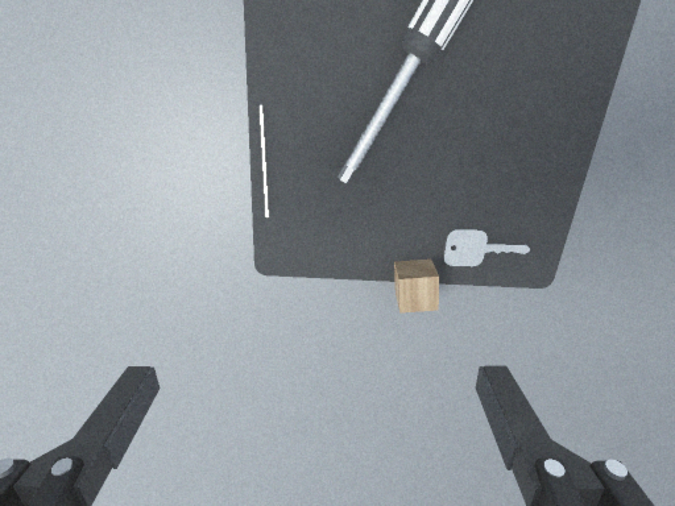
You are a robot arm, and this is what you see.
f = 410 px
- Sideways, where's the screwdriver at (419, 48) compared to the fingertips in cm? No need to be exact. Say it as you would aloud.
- Right five centimetres
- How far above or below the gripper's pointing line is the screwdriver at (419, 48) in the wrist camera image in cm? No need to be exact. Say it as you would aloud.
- Up ten centimetres
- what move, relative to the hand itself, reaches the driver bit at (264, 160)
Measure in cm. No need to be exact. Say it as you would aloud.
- Left four centimetres, then up four centimetres, then forward fourteen centimetres
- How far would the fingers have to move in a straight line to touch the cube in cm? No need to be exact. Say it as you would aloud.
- Fourteen centimetres
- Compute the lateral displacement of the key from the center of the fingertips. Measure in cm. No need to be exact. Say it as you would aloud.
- Right ten centimetres
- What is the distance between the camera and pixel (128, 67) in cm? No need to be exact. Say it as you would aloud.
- Twenty-three centimetres
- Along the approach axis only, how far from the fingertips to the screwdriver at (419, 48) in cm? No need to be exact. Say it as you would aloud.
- Thirteen centimetres
